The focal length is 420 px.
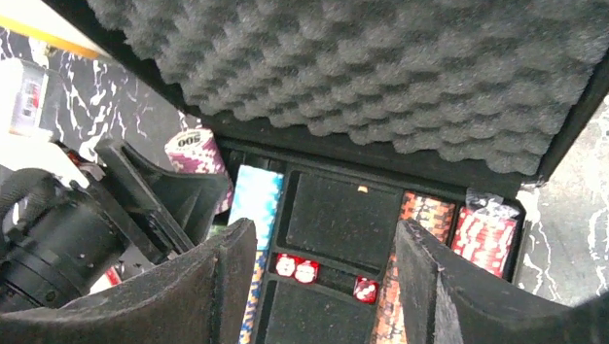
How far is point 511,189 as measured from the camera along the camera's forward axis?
284 millimetres

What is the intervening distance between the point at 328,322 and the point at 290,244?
0.076 meters

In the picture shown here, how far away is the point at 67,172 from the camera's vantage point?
0.855 feet

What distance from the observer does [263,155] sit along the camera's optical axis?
1.191 ft

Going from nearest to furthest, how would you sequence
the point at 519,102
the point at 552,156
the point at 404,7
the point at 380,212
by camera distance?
the point at 404,7
the point at 519,102
the point at 552,156
the point at 380,212

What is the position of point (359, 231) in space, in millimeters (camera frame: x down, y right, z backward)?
(51, 48, -360)

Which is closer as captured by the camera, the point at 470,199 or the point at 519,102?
the point at 519,102

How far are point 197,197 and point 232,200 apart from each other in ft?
0.155

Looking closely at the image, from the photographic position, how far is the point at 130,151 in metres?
0.274

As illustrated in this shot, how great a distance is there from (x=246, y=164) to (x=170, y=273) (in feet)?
0.932

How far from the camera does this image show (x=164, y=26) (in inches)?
10.46

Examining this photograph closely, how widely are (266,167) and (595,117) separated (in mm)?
266

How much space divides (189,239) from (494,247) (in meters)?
0.218

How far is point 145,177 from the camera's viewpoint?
0.959ft

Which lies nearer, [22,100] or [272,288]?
[22,100]

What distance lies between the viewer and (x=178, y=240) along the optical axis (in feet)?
0.999

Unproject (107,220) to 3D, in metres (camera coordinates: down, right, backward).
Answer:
(0.030, -0.123, -0.276)

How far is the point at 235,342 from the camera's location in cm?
12.6

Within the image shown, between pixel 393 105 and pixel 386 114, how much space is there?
0.020m

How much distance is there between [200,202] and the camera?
336mm

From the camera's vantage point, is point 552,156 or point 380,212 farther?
point 380,212

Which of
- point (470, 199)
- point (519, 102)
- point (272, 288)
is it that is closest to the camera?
point (519, 102)

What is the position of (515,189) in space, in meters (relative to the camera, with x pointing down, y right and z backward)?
(0.012, 0.148, -0.283)
